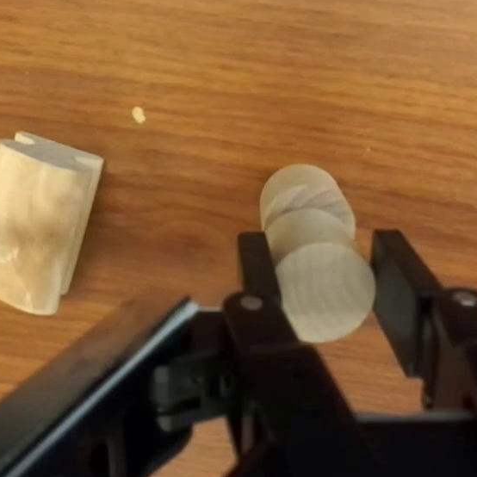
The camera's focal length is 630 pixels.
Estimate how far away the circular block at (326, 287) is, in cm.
16.2
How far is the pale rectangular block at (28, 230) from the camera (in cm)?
21.0
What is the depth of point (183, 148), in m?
0.225
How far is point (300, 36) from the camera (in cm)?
21.3
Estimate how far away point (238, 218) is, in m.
0.231
